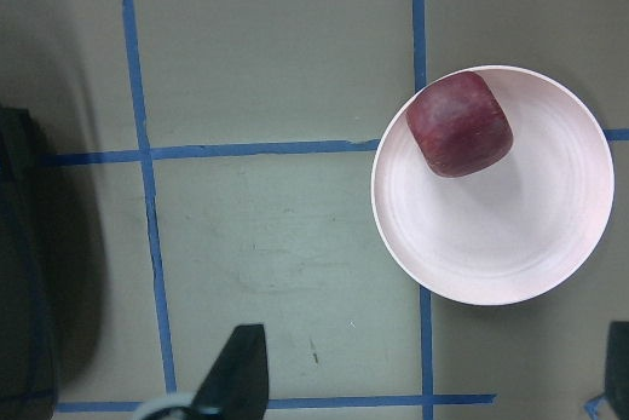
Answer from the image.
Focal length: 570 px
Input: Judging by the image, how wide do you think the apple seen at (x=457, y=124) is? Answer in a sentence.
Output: The apple seen at (x=457, y=124) is approximately 64 mm in width.
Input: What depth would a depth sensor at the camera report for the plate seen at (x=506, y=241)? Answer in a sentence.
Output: Looking through the camera, the plate seen at (x=506, y=241) is about 486 mm away.
